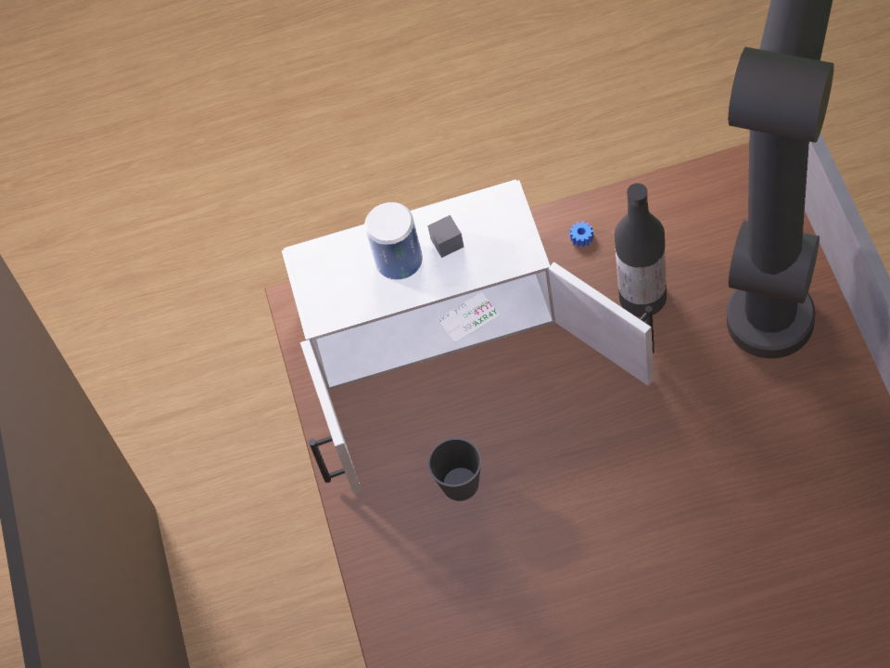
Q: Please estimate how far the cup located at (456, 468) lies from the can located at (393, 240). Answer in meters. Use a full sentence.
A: The distance of the cup located at (456, 468) from the can located at (393, 240) is about 0.37 meters.
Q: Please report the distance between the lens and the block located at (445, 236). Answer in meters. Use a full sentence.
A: In this image, the depth of the block located at (445, 236) is roughly 2.84 meters.
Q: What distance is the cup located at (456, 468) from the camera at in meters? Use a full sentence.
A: Measured from the camera, the cup located at (456, 468) is 2.88 meters away.
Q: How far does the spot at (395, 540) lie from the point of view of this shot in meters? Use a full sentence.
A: The spot at (395, 540) is at a depth of 2.83 meters.
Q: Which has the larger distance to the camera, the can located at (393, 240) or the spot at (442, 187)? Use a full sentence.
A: Comparing the can located at (393, 240) with the spot at (442, 187), the object at greater depth is the spot at (442, 187).
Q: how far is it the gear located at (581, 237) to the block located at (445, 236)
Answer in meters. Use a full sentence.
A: The estimated distance from the block located at (445, 236) to the gear located at (581, 237) is 0.29 meters.
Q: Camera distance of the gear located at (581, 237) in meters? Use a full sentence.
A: Along the camera's viewing axis, the gear located at (581, 237) is 3.04 meters out.
